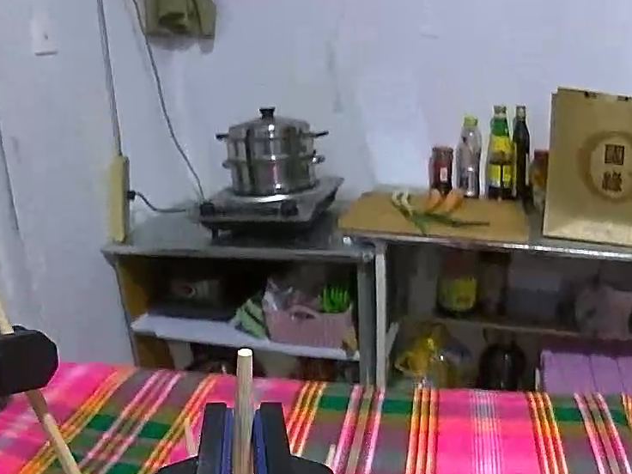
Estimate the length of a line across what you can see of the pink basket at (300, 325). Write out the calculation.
Physical size ≈ 21.8 cm
Opposite edges: (266, 326), (353, 328)
Size in pixels = √((353 - 266)² + (328 - 326)²) = 87 px
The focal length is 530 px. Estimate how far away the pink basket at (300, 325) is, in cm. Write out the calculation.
Depth = focal length · physical size / size in pixels = 530 · 21.8 / 87 = 132.8 cm
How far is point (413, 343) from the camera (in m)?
1.51
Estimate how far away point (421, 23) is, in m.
1.29
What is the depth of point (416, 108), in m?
1.39
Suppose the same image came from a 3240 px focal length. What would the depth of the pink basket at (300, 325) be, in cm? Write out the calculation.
Depth = focal length · physical size / size in pixels = 3240 · 21.8 / 87 = 811.9 cm
